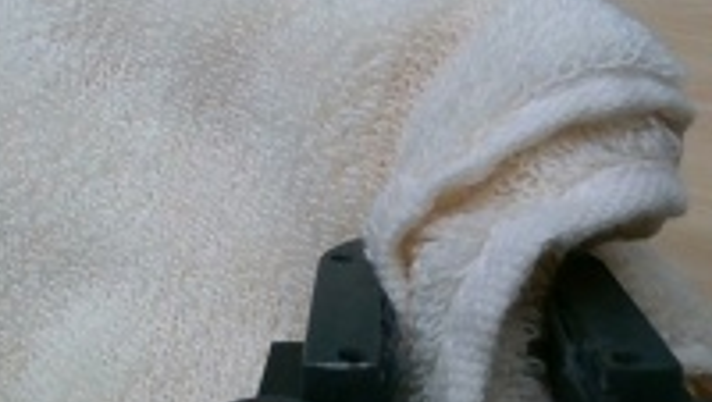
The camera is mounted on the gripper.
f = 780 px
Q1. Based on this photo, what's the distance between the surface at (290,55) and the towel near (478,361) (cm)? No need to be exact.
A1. 6 centimeters

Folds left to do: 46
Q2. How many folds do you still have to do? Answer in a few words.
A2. 46 folds

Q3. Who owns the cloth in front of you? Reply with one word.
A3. Unknown

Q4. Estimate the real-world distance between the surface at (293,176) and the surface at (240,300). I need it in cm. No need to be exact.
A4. 2 centimeters

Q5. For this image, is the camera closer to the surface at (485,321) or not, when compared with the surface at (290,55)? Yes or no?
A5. Yes

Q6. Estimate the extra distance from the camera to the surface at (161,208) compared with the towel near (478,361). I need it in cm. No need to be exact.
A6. 5 centimeters

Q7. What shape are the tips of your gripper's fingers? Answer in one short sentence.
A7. They are blocky, with fairly straight sides.

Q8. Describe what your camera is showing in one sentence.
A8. Two dark gripper fingers are on either side of a folded part of a cream-coloured, fluffy towel, with a light wood-like surface visible at the right.

